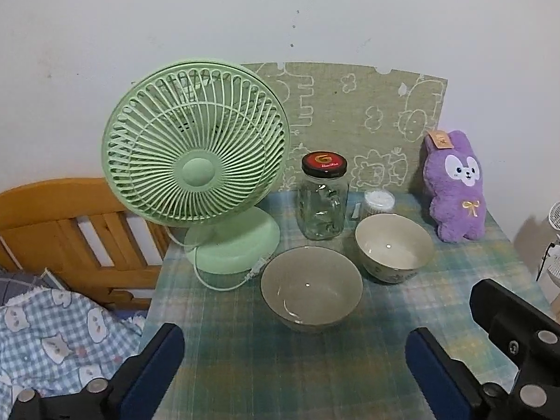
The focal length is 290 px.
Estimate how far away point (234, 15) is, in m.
0.347
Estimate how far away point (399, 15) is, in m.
0.351
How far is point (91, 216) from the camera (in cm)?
55.8
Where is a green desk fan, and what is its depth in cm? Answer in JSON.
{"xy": [196, 142], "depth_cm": 25.4}
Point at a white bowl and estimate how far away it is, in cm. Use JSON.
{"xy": [312, 287], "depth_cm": 39.8}
